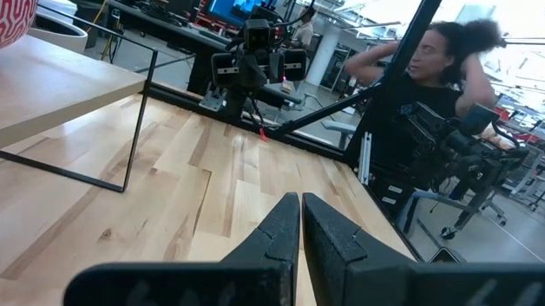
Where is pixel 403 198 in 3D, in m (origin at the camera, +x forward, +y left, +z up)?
(0.893, -0.422, -0.148)

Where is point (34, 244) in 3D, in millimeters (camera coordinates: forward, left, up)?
(267, 228, -87)

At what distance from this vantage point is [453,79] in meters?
0.84

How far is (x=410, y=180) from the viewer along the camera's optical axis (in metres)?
0.87

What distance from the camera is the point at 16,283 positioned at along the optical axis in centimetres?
23.5

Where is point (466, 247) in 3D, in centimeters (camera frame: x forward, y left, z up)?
(291.8, -205.3, -100.3)

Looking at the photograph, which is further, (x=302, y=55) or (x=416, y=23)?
(x=416, y=23)

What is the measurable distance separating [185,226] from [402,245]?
1.278 feet

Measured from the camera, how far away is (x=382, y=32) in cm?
420.0

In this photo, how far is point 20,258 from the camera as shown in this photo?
0.25 m

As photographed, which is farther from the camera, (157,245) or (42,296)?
(157,245)

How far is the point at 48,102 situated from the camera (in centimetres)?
17.9

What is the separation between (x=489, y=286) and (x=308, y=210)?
56mm

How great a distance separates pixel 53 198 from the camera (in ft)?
1.03

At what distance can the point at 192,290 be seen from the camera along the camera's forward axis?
0.116 ft

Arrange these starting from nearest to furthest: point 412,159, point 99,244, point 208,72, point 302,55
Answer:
point 99,244
point 302,55
point 412,159
point 208,72

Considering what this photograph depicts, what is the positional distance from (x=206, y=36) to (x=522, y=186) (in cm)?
545.9

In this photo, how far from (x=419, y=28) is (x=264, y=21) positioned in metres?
0.41

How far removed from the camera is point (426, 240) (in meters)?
2.76

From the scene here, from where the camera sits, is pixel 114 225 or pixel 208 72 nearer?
pixel 114 225

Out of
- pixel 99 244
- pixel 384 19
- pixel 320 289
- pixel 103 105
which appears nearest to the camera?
pixel 320 289

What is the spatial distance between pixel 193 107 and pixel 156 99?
0.10 meters

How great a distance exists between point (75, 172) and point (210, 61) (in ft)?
2.87
